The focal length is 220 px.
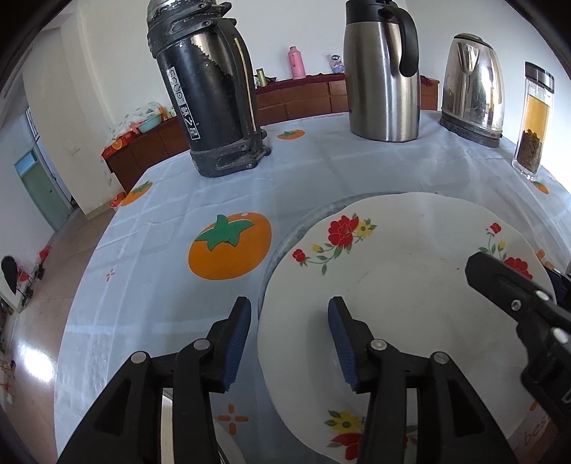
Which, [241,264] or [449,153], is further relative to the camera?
[449,153]

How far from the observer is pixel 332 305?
10.9cm

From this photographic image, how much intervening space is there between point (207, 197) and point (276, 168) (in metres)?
0.102

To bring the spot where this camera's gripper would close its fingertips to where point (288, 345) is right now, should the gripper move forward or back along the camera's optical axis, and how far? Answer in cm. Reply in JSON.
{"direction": "back", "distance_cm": 2.9}

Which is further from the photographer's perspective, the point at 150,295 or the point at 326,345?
the point at 150,295

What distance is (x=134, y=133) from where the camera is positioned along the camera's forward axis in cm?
161.1

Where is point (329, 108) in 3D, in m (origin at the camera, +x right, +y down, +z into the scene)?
(0.373, -1.220, 1.649)

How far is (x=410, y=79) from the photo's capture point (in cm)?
21.9

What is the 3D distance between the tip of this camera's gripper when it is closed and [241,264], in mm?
70

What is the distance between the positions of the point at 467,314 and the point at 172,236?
29.3 centimetres

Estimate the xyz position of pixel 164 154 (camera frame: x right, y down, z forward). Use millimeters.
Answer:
(-1200, -895, 1760)

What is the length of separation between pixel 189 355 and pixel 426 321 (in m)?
0.131

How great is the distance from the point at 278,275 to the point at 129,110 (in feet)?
9.230

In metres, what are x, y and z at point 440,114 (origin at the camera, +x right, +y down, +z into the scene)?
(0.394, -0.340, 0.388)

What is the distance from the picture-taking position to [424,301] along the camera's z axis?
120mm

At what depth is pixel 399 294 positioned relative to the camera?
12.8 centimetres

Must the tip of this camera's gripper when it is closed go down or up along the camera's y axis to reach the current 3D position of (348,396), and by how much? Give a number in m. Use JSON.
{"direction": "down", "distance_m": 0.040}

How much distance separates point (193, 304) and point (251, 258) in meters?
0.064

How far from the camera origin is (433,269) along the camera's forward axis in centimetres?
13.2

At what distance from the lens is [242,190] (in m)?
0.268

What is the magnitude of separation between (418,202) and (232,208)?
192 mm

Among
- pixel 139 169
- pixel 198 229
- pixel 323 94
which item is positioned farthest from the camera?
pixel 139 169

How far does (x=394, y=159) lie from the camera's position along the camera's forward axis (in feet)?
0.850

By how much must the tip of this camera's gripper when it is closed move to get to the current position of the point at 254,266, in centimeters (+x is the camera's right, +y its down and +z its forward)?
(-2.7, -1.8, 5.1)

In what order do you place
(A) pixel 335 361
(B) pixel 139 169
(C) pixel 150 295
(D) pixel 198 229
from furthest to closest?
(B) pixel 139 169
(D) pixel 198 229
(C) pixel 150 295
(A) pixel 335 361

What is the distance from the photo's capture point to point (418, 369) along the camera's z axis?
0.062 m

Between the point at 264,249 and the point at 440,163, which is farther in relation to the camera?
the point at 440,163
